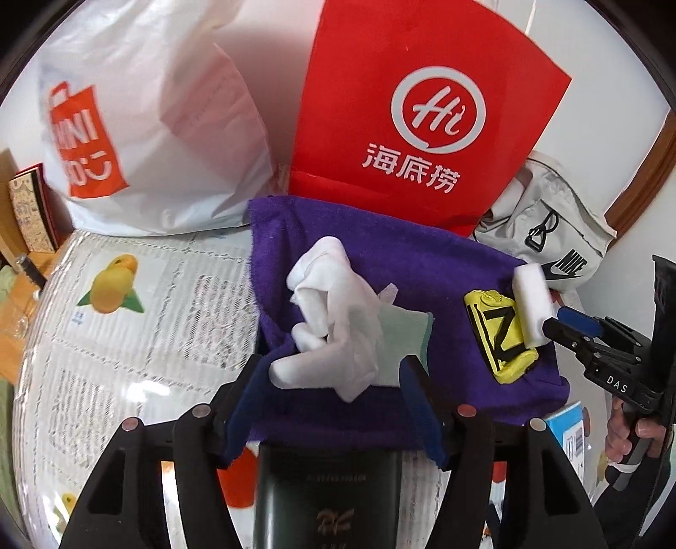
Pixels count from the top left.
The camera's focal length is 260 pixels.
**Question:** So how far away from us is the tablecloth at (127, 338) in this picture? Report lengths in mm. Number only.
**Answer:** 162

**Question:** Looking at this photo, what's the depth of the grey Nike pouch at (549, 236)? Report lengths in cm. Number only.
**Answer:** 25.9

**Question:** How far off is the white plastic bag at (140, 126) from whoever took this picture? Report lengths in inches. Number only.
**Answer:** 3.8

